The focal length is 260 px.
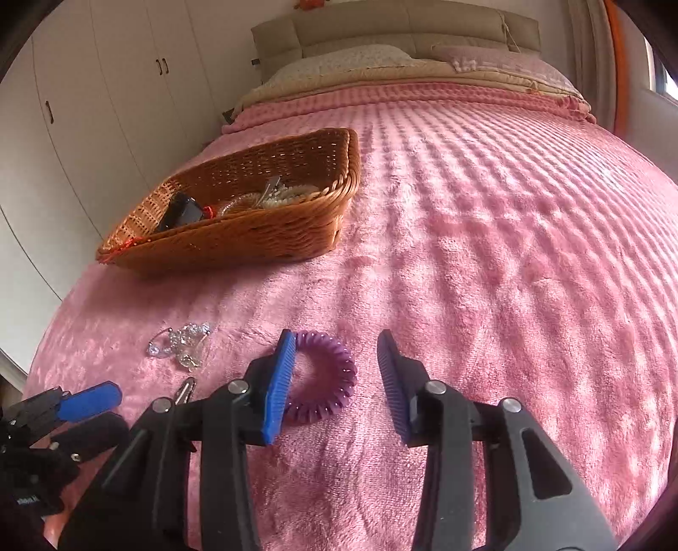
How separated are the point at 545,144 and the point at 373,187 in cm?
38.5

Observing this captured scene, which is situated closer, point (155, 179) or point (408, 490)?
point (408, 490)

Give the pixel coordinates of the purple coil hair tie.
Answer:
[321, 377]

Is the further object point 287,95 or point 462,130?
point 287,95

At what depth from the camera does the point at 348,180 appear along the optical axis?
15.8cm

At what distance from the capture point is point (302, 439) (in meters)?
0.114

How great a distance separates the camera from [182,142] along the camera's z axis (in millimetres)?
1300

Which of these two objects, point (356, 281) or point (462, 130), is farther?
point (462, 130)

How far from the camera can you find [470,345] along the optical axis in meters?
0.131

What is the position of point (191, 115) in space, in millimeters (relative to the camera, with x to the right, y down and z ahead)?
(-1002, -1093, 1327)

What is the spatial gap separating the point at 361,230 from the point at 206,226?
0.127 m

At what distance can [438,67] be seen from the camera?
755mm

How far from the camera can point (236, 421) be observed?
0.062 m

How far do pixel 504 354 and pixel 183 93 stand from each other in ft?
6.595

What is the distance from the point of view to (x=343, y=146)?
211 mm

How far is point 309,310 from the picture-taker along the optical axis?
0.561 feet

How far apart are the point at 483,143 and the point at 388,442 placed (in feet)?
1.423

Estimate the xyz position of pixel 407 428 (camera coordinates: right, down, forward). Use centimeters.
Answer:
(2.1, 4.6, 6.7)
